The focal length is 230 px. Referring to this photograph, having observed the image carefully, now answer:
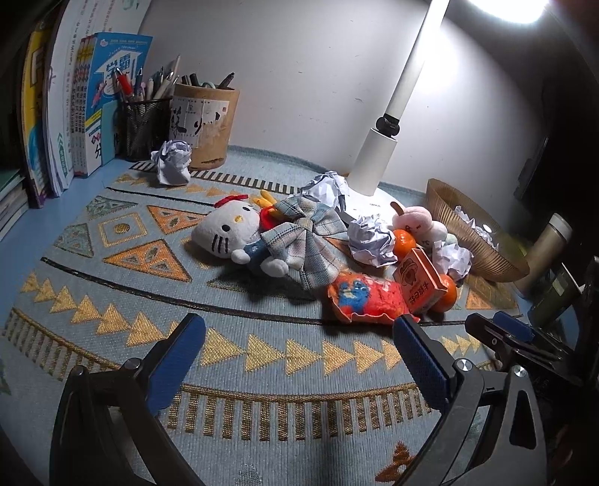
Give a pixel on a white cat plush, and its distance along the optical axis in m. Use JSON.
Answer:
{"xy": [228, 233], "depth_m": 0.172}

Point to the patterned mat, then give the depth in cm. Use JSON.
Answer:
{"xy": [262, 354], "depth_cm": 13.9}

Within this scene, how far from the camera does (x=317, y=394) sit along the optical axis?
0.127 metres

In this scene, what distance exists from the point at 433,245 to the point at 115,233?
1.161ft

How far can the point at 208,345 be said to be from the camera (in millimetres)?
133

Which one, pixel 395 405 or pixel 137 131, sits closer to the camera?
pixel 395 405

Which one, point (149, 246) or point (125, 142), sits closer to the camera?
point (149, 246)

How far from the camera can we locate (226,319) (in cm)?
15.1

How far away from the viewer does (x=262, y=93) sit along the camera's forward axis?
1.006ft

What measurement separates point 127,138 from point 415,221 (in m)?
0.437

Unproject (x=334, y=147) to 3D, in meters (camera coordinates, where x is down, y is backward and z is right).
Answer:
(-0.180, -0.374, 0.066)

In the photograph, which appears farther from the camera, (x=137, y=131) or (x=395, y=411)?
(x=137, y=131)

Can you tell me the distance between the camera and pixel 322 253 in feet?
0.595

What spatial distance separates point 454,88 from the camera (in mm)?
279

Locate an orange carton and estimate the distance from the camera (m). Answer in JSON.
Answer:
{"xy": [421, 280], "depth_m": 0.198}

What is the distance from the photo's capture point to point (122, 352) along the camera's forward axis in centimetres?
10.5

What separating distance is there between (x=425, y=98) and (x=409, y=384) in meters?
0.441

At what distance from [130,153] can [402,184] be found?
506 millimetres

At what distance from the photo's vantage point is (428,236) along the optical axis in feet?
0.840

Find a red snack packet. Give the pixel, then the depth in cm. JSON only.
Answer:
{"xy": [365, 297], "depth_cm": 17.2}

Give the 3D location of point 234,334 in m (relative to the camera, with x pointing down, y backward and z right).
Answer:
(0.058, -0.144, -0.042)

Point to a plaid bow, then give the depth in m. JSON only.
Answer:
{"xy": [303, 239], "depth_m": 0.171}
